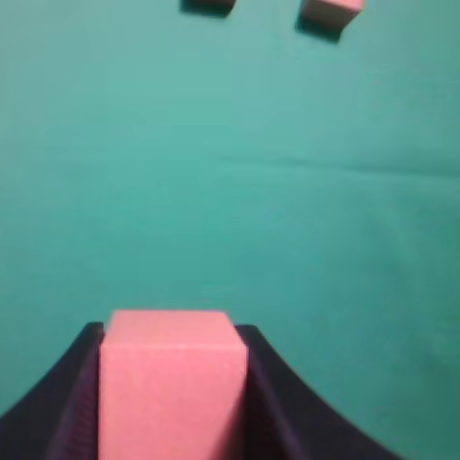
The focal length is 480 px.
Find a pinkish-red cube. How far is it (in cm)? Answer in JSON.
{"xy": [333, 14], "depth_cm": 30.5}
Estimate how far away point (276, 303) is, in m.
0.313
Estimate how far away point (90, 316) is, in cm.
30.8
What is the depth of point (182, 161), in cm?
31.2
